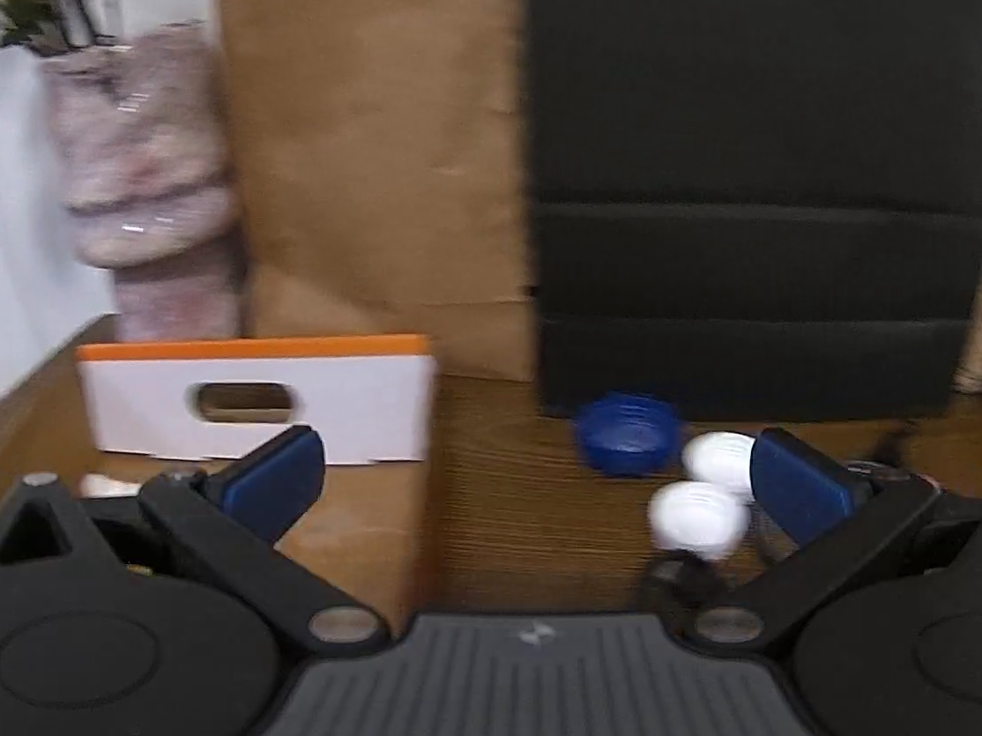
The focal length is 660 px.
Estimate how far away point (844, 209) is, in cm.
31.5
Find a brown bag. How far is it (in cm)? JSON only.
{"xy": [373, 69], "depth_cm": 37.1}
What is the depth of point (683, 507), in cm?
28.5
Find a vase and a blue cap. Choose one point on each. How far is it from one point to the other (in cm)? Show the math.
Vase: at (133, 112), depth ≈ 34.9 cm
Blue cap: at (628, 434), depth ≈ 33.7 cm
Gap across the image ≈ 35.7 cm
Depth gap = 34.9 - 33.7 = 1.2 cm
Total distance = √(gap across the image² + depth gap²) = √(35.7² + 1.2²) = 35.7 cm
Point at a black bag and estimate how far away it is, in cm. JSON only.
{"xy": [769, 9], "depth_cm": 28.5}
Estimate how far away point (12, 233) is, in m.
0.551
